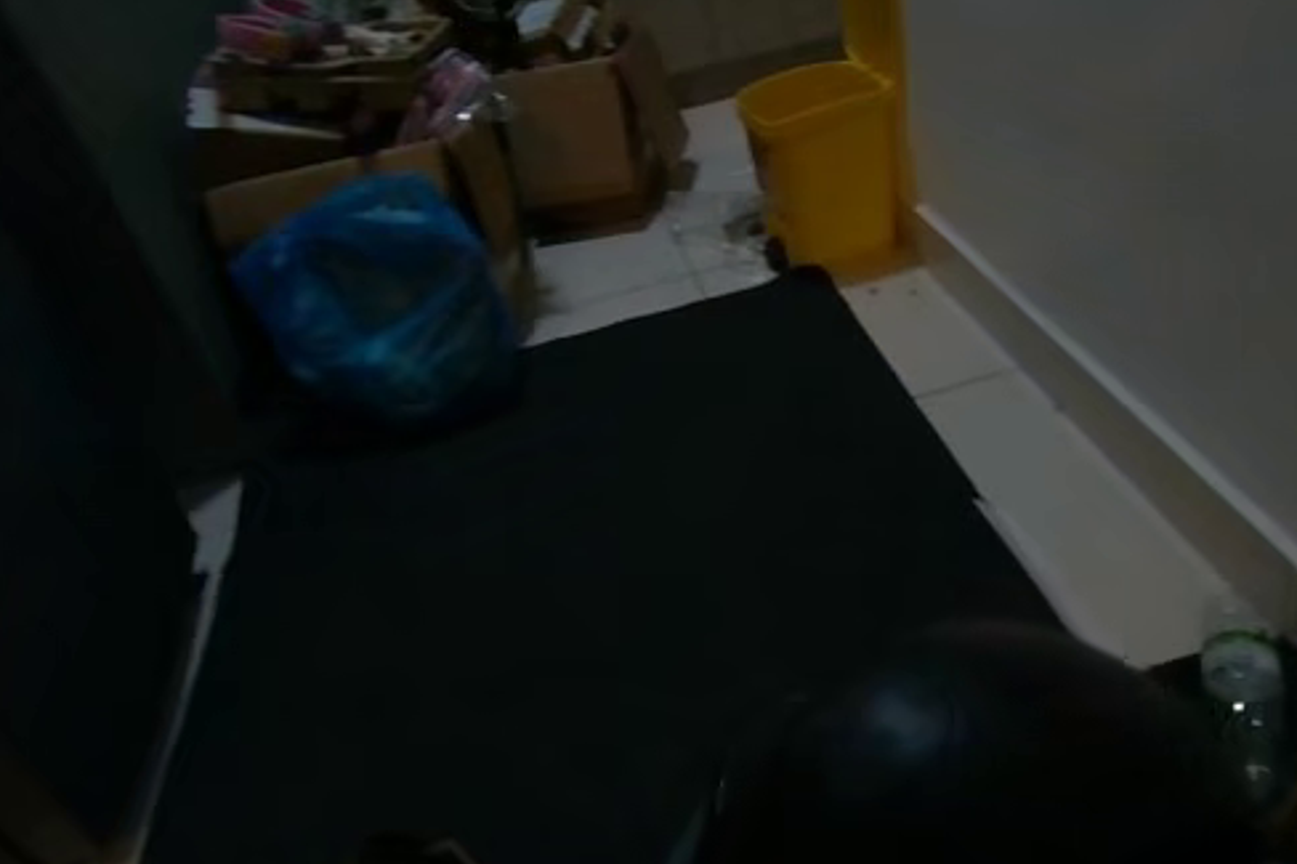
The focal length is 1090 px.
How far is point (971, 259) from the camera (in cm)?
145.6
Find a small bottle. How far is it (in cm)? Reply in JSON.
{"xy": [1242, 657], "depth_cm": 91.2}
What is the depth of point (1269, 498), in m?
0.956
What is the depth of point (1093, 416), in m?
1.225
